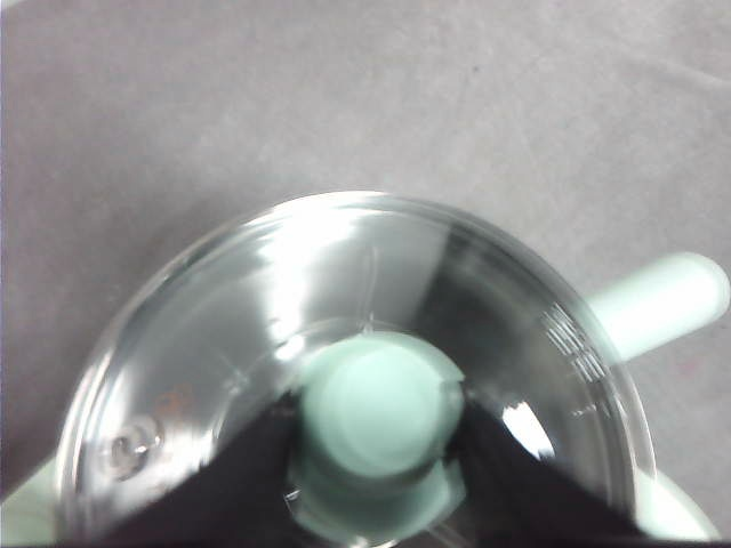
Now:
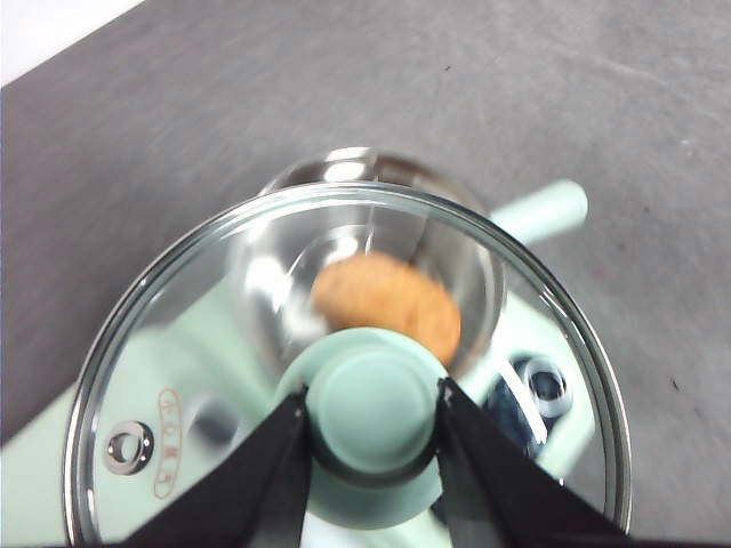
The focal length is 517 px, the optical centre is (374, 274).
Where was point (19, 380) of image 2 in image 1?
out of view
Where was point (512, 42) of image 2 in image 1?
[559, 39]
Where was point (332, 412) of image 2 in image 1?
moved
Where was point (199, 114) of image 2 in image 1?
[129, 123]
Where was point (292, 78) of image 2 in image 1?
[265, 76]
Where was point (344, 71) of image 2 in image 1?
[336, 69]
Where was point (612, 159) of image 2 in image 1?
[700, 199]
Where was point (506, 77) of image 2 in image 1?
[553, 83]
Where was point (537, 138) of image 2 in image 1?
[598, 168]
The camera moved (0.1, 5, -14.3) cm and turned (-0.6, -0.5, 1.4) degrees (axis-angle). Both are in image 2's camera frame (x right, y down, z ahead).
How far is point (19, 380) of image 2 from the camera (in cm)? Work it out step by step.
Match in image 1: out of view, so can't triangulate
Depth by eye ≈ 38.0 cm
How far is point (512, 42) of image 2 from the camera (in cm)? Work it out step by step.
Match in image 1: (559, 39)
Lens distortion: small
Corrected for the turn = (559, 39) rotated by (0.6, 0.5, -1.4) degrees = (559, 27)
Parallax in x = 559 − 512 = 47 px
Pixels from centre = 559 − 374 = 185 px
Depth = (focal length × move right − pixels from centre × move ahead) ÷ parallax = (517 × 0.1 − 185 × (-14.3)) ÷ 47 = (51.7 − (-2645.5)) ÷ 47 = 2697.2 ÷ 47 = 57.4 cm
